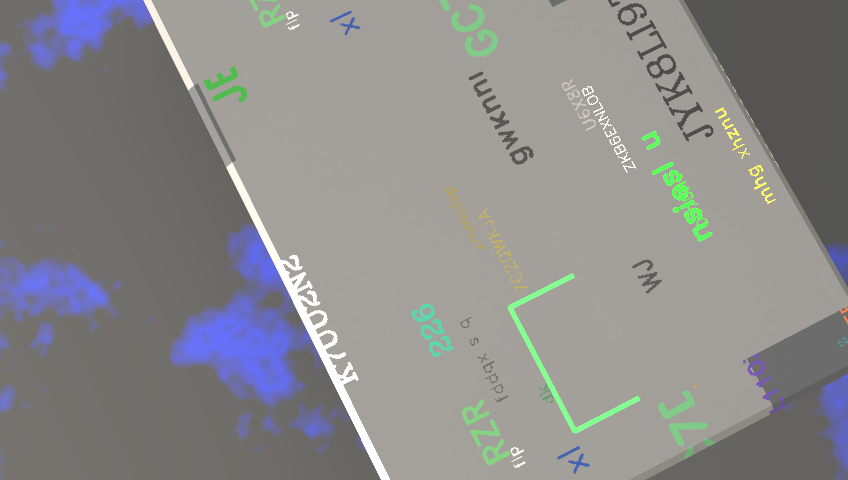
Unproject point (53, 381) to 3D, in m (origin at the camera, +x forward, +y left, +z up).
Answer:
(0.462, 0.119, -0.045)

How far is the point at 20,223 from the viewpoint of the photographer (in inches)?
18.56

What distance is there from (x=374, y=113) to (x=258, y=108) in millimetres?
13

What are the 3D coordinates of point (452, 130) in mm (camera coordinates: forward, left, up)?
(155, -3, 12)

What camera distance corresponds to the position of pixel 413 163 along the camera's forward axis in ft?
0.505

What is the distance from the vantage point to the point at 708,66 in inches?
6.15

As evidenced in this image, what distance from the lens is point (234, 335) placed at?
46.5 cm

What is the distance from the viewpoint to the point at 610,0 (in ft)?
0.517

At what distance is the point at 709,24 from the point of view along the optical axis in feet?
1.598

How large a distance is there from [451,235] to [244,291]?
0.322 m

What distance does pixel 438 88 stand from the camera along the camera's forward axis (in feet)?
0.510

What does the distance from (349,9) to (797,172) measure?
13.65 inches

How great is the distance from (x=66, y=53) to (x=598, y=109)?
14.14 inches

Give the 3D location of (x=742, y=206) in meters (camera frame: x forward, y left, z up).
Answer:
(0.153, -0.034, 0.004)

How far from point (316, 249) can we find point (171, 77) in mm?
342

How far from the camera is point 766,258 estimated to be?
0.152 metres

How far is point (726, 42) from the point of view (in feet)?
1.594

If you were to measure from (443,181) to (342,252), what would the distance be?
13 millimetres
